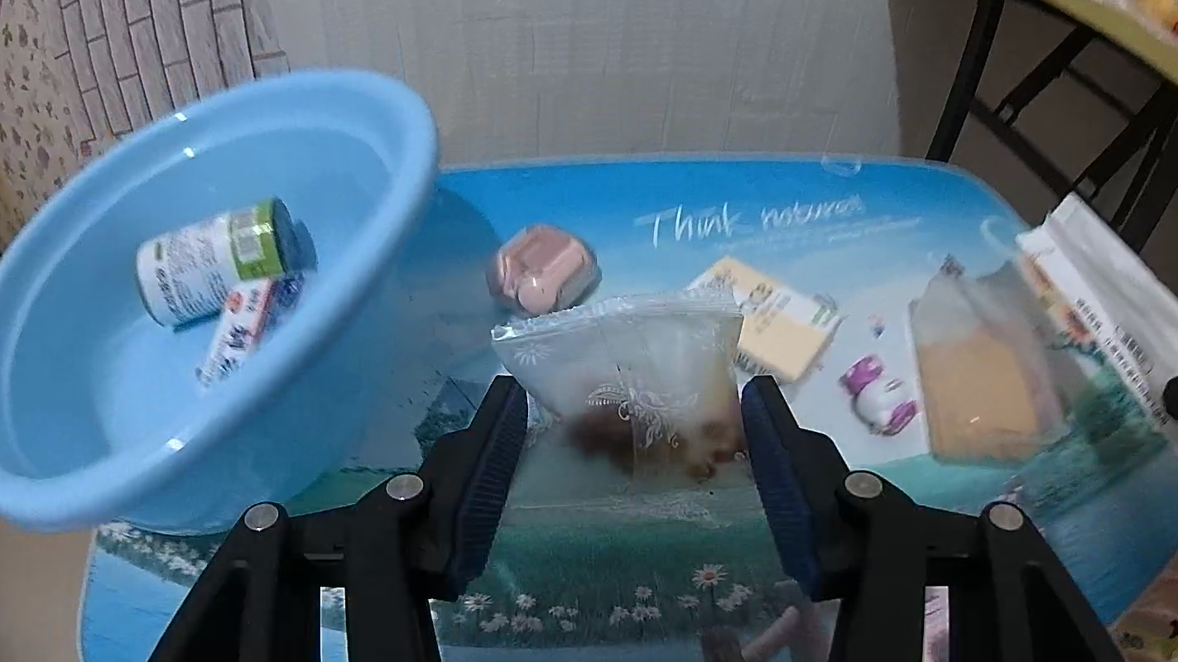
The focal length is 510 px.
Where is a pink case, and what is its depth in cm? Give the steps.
Location: (545, 268)
Edges: (502, 247), (583, 293)
Size in the image = sqrt((583 - 502)^2 + (293 - 247)^2) = 93 px
Physical size: about 4.2 cm
Depth = focal length * physical size / size in the image = 510 * 4.2 / 93 = 23.0 cm
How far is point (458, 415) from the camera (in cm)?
18.7
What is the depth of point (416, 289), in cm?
23.9
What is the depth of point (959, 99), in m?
0.66
